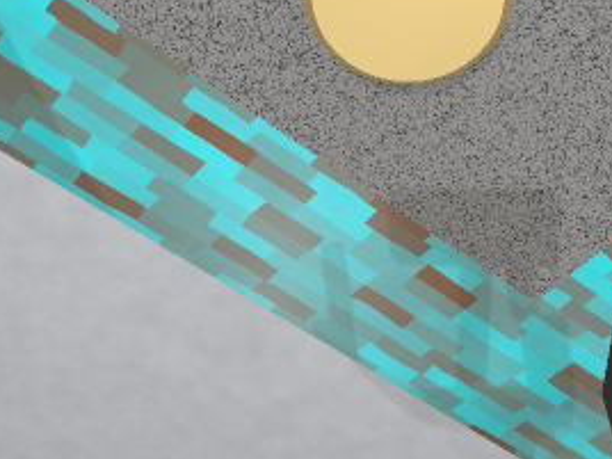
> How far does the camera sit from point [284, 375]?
1.84 m
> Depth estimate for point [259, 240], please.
0.49 m
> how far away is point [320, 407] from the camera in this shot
1.89 m
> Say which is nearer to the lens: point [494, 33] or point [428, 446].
Point [494, 33]
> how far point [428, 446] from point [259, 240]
1.55 m
